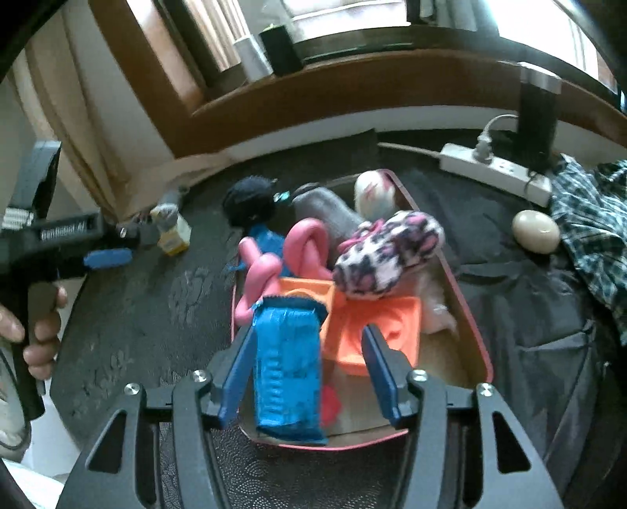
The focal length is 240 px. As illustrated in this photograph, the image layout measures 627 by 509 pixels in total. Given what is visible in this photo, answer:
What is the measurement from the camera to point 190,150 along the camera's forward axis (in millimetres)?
486

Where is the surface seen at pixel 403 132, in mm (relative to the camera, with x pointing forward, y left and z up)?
(396, -188, 267)

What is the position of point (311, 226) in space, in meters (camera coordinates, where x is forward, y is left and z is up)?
(0.198, -0.002, 0.034)

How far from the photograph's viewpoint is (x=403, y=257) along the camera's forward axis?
0.16 m

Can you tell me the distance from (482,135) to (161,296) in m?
0.55

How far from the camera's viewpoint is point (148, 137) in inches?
17.42

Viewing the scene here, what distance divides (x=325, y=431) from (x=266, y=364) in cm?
8.9

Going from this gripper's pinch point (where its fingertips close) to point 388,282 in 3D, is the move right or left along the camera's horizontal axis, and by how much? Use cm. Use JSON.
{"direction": "right", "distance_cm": 5.1}

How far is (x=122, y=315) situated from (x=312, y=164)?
17.63 inches

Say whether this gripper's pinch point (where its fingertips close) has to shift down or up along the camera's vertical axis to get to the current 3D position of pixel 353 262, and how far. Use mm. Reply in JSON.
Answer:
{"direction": "up", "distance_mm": 40}

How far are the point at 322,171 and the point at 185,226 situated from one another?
0.851 feet

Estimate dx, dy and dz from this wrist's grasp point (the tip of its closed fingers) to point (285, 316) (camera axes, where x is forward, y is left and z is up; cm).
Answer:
(2.1, 1.6, 0.6)

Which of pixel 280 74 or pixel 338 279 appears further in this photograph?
pixel 280 74

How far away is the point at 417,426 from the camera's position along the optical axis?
5.3 cm

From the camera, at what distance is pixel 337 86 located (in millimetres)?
352

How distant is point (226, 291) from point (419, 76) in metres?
0.49

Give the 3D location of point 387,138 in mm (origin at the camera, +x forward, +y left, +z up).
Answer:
(397, -152, 249)

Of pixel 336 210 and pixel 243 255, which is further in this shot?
pixel 336 210

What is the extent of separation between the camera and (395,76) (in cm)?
31.4

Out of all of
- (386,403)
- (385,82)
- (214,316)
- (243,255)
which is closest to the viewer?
(386,403)

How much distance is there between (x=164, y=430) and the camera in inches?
7.76

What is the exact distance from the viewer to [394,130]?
0.41 meters

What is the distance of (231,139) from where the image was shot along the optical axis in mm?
467

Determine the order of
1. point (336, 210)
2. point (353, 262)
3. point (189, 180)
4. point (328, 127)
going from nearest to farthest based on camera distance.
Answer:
1. point (353, 262)
2. point (336, 210)
3. point (328, 127)
4. point (189, 180)

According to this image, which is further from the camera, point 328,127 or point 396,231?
point 328,127

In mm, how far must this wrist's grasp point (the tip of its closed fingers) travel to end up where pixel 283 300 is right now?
36

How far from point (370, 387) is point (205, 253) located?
0.985 feet
